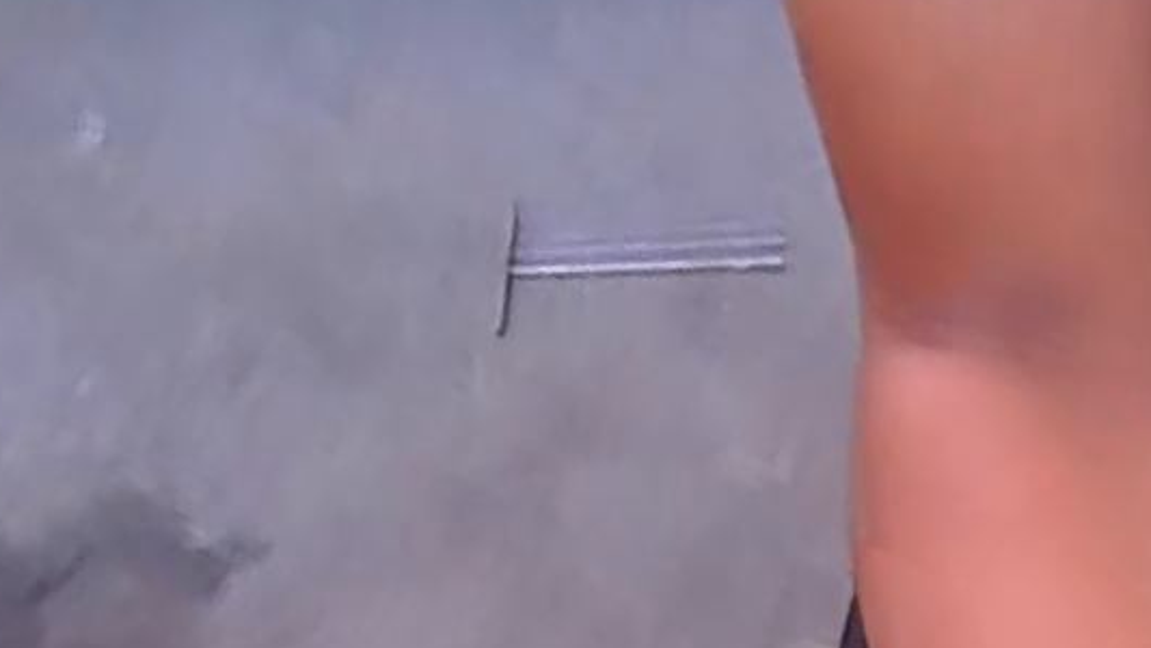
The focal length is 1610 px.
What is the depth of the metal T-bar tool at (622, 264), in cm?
156.3
